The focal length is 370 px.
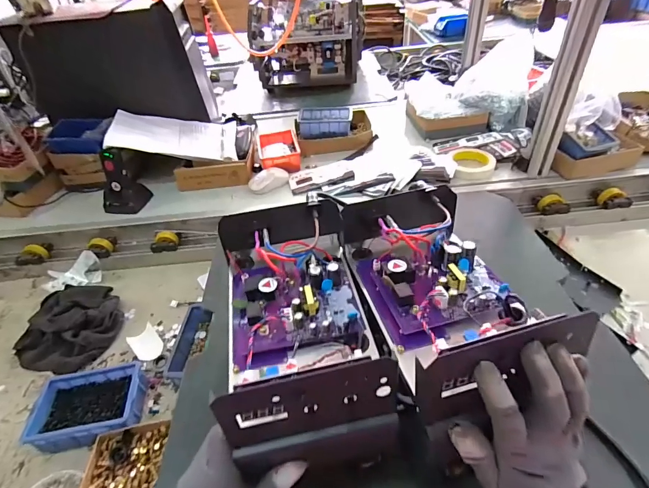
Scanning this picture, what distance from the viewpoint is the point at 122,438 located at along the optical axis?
50.2 cm

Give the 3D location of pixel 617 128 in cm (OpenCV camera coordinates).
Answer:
(65.6, -25.9, 83.1)

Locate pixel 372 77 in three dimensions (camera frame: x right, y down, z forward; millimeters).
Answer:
(182, -634, 1387)

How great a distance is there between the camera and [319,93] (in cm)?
133.2

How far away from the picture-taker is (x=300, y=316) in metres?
0.376

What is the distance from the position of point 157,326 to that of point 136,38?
69.6 cm

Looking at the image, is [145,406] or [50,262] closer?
[145,406]

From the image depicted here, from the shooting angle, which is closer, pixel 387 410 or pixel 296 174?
pixel 387 410

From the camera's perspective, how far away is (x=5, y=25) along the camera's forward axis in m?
0.803

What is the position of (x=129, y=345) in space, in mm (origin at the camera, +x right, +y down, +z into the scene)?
(-346, 180, 655)

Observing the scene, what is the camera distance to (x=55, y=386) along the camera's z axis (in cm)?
56.8

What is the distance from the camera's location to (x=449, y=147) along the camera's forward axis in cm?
91.5

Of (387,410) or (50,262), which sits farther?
(50,262)

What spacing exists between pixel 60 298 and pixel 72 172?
366 mm

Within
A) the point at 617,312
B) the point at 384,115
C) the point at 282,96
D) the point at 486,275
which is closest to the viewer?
the point at 486,275

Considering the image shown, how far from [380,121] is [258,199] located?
0.415 metres

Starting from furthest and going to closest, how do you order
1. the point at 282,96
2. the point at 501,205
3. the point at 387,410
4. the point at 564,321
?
the point at 282,96
the point at 501,205
the point at 387,410
the point at 564,321

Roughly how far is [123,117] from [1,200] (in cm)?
32.1

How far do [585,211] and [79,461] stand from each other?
3.344 feet

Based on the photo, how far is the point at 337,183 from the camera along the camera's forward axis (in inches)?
32.80

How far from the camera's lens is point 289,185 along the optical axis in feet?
2.845

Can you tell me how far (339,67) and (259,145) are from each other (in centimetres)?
54.4

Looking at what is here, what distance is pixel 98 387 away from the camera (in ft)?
1.867
